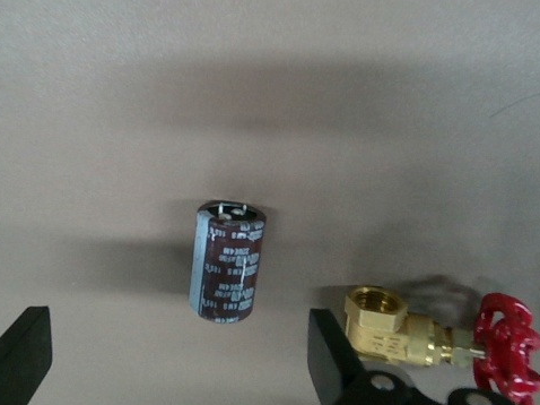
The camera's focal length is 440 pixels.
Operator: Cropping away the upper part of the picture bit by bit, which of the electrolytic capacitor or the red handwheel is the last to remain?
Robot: the red handwheel
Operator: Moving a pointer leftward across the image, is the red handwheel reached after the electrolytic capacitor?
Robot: no
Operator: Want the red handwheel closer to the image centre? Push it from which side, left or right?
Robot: right
